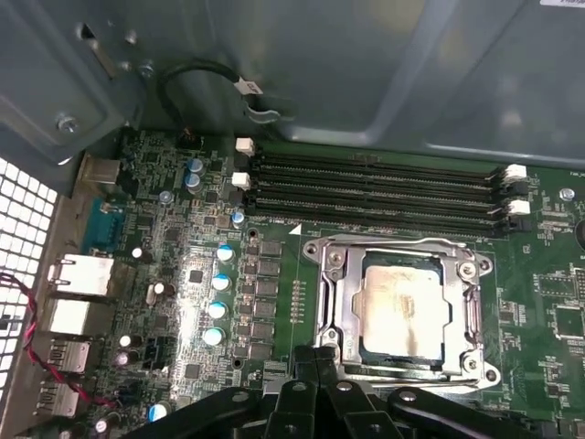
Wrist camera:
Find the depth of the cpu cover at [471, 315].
The depth is 7.2 inches.
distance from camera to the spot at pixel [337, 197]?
I'd say 7.9 inches.
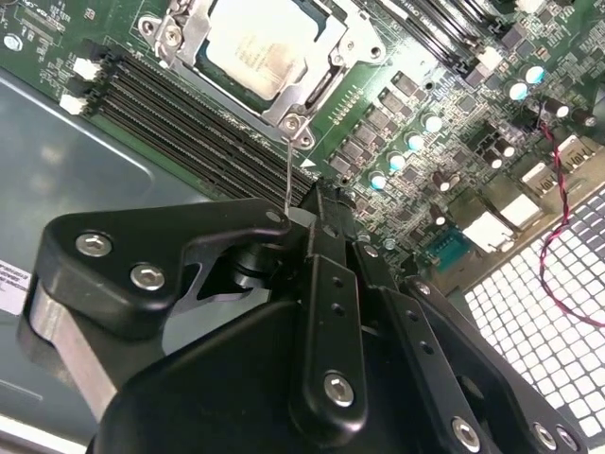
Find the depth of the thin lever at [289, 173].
The depth is 8.3 inches.
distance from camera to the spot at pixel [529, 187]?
I'd say 7.7 inches.
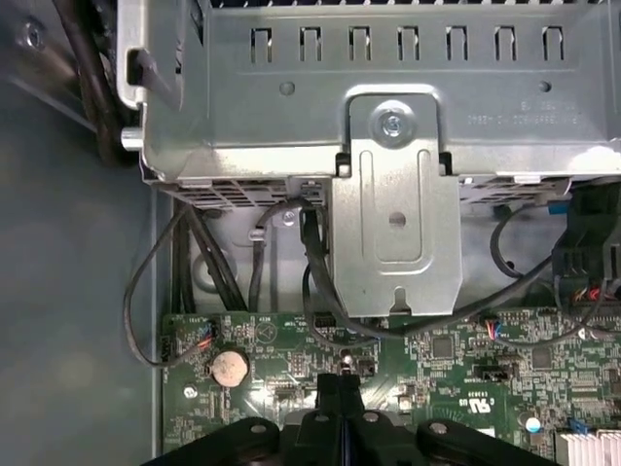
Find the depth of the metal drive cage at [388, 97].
The depth is 5.8 inches.
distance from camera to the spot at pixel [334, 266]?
I'd say 5.7 inches.
